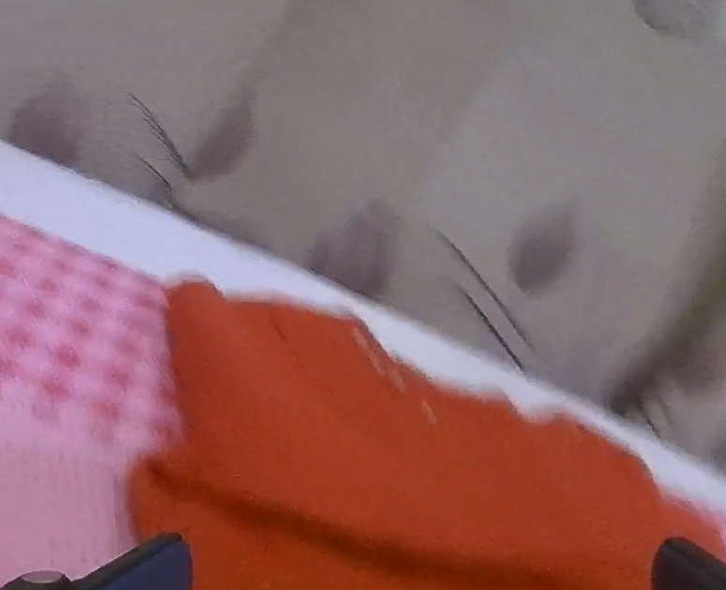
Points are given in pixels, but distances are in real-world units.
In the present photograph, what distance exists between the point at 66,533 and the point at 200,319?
0.15 m

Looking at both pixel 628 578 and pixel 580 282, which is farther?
pixel 580 282

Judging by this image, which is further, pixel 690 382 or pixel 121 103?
pixel 690 382

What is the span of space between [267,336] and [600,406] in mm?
338

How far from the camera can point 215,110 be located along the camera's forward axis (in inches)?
18.03

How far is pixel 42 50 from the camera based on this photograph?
435mm

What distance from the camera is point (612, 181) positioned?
0.51 meters

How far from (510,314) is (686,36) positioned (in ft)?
0.87

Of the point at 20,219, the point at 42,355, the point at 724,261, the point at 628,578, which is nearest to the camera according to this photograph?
the point at 42,355

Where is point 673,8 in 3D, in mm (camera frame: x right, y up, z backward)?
(222, 219, -448)

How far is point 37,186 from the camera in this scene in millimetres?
426

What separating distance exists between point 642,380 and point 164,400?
17.19 inches

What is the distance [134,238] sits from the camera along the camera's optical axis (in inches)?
16.98

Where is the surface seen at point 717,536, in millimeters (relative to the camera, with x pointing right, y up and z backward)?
(276, -185, -468)

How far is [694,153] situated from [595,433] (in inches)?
9.33

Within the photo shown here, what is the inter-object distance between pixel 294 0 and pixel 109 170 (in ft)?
0.58

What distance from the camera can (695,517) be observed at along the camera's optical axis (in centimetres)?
47.0

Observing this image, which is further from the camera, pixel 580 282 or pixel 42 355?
pixel 580 282

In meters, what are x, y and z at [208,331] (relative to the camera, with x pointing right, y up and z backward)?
(-0.078, -0.017, -0.344)

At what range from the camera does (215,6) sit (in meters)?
0.43

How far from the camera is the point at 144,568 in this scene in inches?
4.61

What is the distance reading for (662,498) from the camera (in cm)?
47.4

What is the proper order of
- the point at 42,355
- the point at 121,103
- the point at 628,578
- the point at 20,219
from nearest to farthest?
the point at 42,355 → the point at 628,578 → the point at 20,219 → the point at 121,103
